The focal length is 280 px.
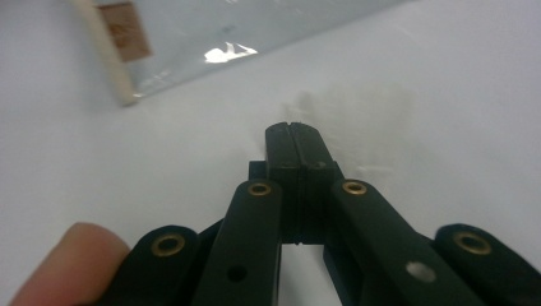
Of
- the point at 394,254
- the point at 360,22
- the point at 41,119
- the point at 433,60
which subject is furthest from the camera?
the point at 360,22

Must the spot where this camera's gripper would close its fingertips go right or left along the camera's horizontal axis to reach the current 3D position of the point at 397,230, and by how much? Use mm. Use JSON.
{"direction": "right", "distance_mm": 19}

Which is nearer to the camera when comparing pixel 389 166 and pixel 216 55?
pixel 389 166

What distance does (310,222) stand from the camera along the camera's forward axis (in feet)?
0.277

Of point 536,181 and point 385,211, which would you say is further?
point 536,181

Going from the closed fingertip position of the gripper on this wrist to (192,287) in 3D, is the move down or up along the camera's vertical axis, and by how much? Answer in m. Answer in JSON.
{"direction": "down", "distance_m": 0.020}

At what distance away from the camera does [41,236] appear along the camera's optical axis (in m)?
0.140

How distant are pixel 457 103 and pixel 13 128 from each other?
283mm

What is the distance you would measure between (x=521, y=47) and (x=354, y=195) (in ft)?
0.742

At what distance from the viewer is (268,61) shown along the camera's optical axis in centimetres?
19.8

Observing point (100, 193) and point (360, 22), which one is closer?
point (100, 193)

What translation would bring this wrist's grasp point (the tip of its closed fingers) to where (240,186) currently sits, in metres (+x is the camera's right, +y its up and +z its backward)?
(-0.017, -0.003, 0.035)

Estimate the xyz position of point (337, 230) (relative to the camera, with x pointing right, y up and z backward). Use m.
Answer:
(0.018, -0.021, -0.074)

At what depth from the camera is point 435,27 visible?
0.706ft

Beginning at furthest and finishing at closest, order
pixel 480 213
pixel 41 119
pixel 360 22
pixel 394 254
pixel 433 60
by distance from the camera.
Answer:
pixel 360 22, pixel 433 60, pixel 41 119, pixel 480 213, pixel 394 254

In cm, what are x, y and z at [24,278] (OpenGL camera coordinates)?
(-11.7, -6.0, -13.2)

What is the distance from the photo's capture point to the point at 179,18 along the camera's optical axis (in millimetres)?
221

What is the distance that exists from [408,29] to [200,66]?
0.161 m

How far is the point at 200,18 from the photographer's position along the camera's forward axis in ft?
0.725

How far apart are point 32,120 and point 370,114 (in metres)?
0.215

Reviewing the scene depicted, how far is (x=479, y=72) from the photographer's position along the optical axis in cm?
19.2

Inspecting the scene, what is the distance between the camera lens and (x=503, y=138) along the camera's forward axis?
0.167 meters

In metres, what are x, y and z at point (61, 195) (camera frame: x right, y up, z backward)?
(-0.114, -0.024, -0.151)

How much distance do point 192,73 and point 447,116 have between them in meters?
0.170

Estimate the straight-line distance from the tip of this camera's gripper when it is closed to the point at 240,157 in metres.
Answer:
0.056

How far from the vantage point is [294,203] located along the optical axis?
0.277 ft

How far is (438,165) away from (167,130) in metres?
0.161
